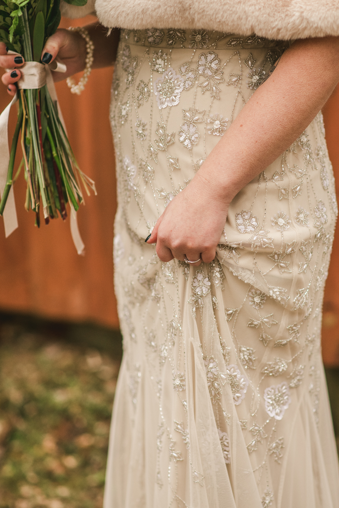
Q1. Length of the pearl bracelet @ <88, 61>? [centimetres]
A1. 7.8

